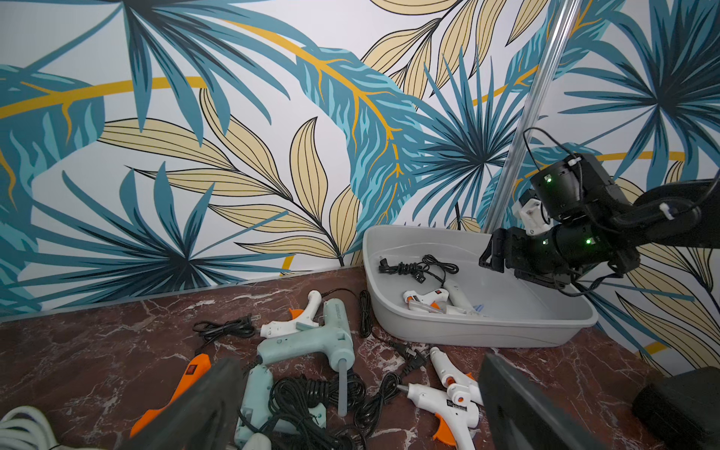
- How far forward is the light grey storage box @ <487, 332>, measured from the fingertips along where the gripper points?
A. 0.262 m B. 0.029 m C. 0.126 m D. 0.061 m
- A.
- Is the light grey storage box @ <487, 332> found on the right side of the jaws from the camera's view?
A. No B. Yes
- B.
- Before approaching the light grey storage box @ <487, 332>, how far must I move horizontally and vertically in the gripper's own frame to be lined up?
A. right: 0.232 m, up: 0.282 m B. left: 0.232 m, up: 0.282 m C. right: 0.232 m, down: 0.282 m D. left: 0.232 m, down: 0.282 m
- C.
